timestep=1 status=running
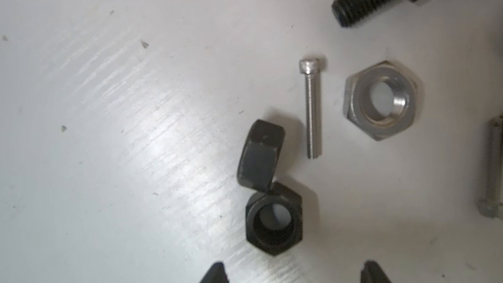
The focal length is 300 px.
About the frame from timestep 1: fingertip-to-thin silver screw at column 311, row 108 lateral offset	Right 0.7 cm
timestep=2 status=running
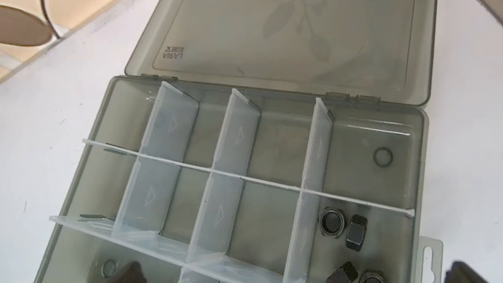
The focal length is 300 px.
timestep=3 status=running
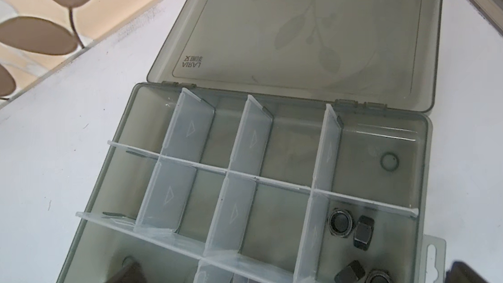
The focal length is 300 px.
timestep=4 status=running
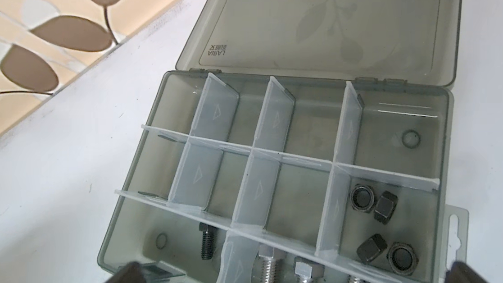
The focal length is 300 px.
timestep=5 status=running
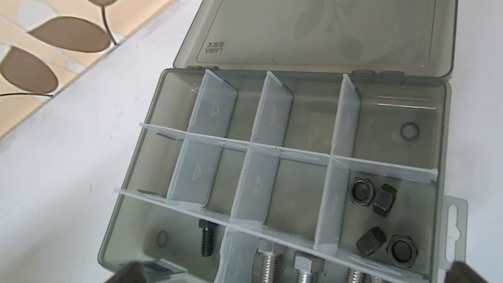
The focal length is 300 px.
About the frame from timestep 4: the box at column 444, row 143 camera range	21.1 cm
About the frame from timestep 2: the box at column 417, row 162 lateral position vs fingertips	Right 8.3 cm
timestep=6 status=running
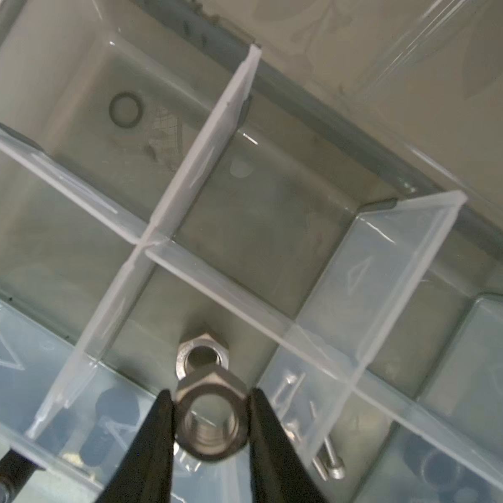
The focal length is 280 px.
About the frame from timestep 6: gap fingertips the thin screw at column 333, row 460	9.0 cm
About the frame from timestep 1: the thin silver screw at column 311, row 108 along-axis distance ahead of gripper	3.8 cm
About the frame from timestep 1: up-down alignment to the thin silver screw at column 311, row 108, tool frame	Up 3.7 cm
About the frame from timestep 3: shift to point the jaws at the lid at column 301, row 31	Right 1.1 cm; up 0.7 cm
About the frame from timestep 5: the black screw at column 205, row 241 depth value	29.3 cm
